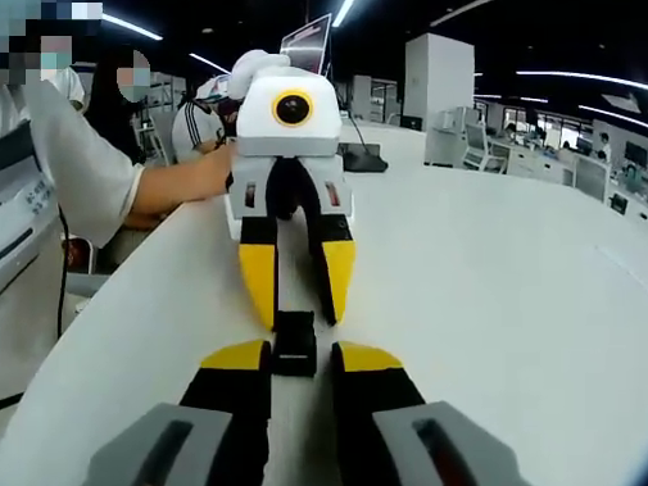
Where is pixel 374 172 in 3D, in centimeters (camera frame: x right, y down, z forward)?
(10.0, -13.8, 51.6)

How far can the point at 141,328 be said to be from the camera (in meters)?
0.138

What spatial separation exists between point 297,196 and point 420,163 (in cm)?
208.7

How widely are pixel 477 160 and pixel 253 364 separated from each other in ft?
11.760

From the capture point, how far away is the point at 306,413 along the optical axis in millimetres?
107

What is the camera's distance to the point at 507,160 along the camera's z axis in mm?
2578

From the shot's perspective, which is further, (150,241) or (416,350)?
(150,241)

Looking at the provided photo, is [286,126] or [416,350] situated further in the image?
[286,126]

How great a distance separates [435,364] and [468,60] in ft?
18.963

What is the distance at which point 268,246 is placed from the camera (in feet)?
0.532

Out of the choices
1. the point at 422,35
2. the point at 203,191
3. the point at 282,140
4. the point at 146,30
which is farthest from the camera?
the point at 422,35

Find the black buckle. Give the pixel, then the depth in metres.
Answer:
[294,341], 0.132 metres

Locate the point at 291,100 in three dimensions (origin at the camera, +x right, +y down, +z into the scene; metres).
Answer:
(-0.021, -0.098, 0.167)

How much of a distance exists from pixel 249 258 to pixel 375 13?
5105 millimetres

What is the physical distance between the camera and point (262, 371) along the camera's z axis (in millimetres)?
86

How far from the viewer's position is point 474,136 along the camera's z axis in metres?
2.983

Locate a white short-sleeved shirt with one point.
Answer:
(32, 293)

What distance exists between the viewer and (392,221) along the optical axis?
310mm

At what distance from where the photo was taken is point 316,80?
0.164 meters
